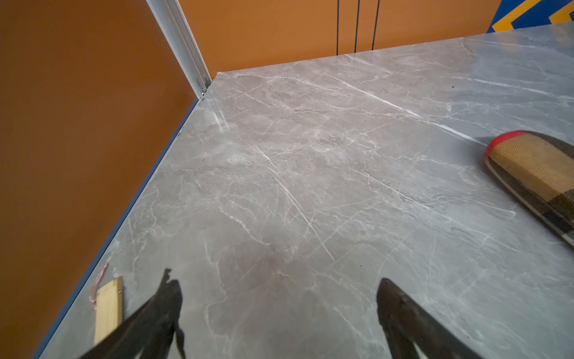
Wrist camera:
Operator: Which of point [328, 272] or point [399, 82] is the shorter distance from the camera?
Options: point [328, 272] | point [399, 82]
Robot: point [328, 272]
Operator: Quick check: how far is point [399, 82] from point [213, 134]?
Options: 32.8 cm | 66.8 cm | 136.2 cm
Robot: 32.8 cm
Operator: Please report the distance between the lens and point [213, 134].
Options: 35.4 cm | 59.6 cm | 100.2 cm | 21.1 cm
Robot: 35.4 cm
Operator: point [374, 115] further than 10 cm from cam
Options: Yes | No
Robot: Yes
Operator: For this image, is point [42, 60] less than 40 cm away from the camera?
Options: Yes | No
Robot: Yes
